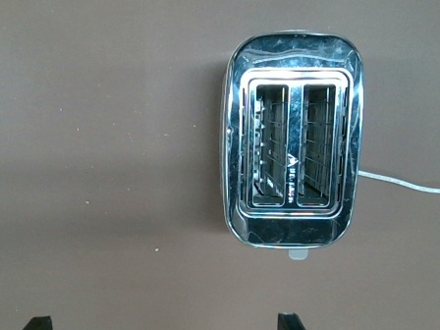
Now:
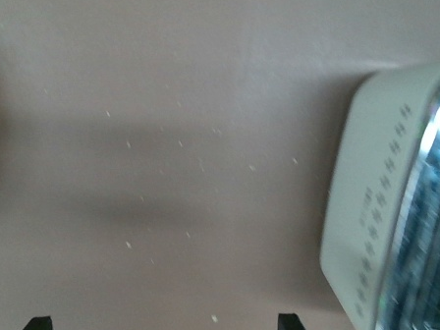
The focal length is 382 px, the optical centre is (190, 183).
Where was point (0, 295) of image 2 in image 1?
out of view
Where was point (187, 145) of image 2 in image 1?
[118, 124]
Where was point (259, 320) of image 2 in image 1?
[188, 245]
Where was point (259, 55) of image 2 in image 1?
[158, 56]
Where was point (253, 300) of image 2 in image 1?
[182, 230]
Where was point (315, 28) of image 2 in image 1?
[193, 34]
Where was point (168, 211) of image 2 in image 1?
[112, 173]
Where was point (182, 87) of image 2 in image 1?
[109, 84]
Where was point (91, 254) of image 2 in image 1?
[62, 212]
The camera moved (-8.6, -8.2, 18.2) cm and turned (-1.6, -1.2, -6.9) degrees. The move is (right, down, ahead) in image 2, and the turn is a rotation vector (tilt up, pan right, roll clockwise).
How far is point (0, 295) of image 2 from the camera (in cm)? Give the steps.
In image 1: out of view, so can't triangulate
Depth: about 48.8 cm
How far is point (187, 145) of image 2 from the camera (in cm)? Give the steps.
In image 1: (118, 124)
Lens distortion: small
Corrected for the turn = (118, 124) rotated by (1.6, 1.2, 6.9) degrees = (134, 106)
Shift in x = 134 - 187 = -53 px
Pixels from centre = 134 - 190 = -56 px
Depth = (focal length * move right - pixels from centre * move ahead) / shift = (382 * (-8.6) - (-56) * 18.2) / (-53) = (-3285.2 - (-1019.2)) / (-53) = -2266 / (-53) = 42.8 cm
